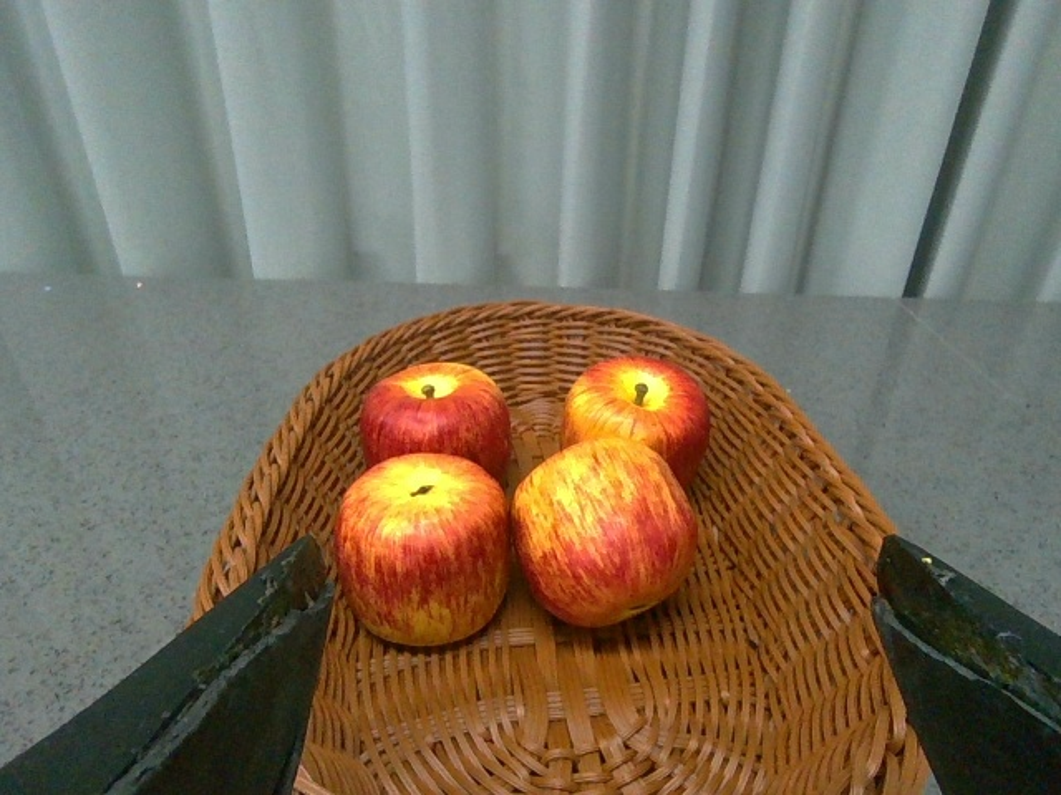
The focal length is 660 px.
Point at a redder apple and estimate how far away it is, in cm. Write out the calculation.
Location: (421, 525)
Edge pixels: (421, 454), (421, 645)
Size in pixels = 645 - 454 = 191 px
Real size ~ 7.1 cm
Distance = focal length * real size / size in pixels = 660 * 7.1 / 191 = 24.5 cm
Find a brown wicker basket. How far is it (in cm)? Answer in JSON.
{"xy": [750, 686], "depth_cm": 24.2}
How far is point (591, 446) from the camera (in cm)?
25.0
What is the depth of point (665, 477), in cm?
24.5
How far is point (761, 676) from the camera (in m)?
0.245
